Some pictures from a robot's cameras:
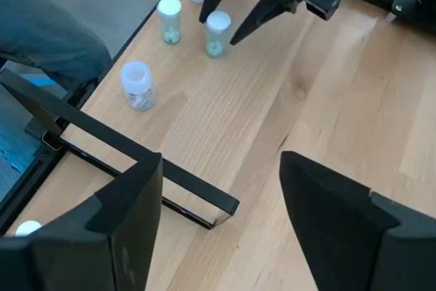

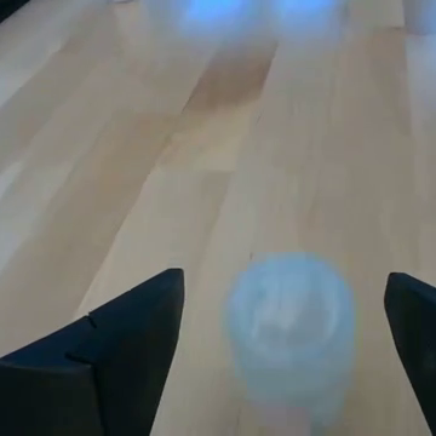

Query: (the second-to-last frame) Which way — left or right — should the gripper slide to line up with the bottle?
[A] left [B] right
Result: [A]
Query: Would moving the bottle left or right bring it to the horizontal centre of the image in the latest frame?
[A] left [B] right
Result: [A]
